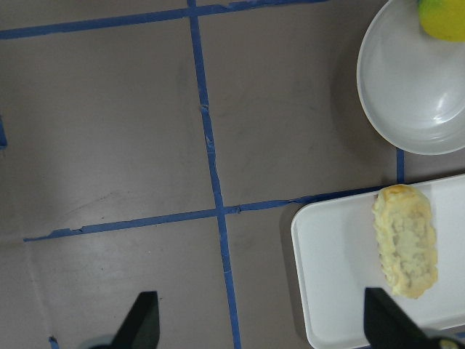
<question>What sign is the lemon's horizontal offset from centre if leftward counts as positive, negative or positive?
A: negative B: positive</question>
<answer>A: negative</answer>
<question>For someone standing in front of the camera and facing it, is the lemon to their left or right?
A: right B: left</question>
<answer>B: left</answer>
